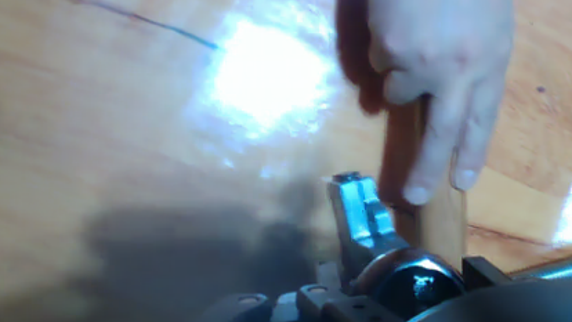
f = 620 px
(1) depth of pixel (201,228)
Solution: 42.6 centimeters
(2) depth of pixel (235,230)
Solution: 42.9 centimeters
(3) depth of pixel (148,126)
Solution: 41.8 centimeters
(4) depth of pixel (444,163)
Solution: 38.7 centimeters
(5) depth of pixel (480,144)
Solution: 38.8 centimeters
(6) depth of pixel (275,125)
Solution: 42.8 centimeters
